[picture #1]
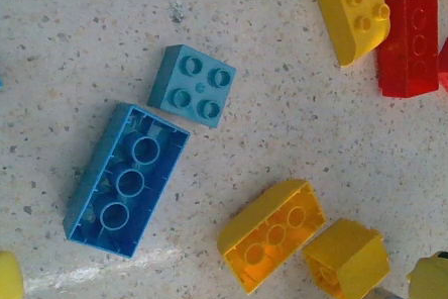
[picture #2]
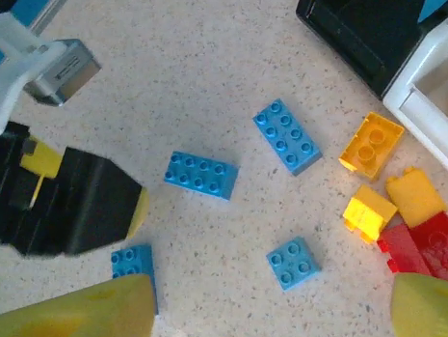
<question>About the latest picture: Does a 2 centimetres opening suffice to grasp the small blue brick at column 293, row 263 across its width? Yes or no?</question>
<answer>no</answer>
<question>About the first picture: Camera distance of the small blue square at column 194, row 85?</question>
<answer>18.7 centimetres</answer>
